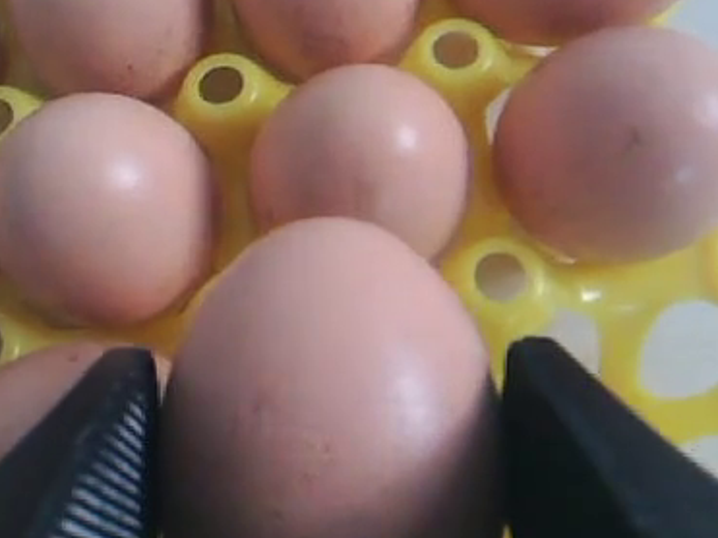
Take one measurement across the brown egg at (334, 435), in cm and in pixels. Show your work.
Physical size ≈ 3.7 cm
Edge pixels: (159, 435), (496, 435)
Apparent size = 496 - 159 = 337 px
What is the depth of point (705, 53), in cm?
16.0
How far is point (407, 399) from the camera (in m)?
0.095
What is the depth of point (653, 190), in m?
0.154
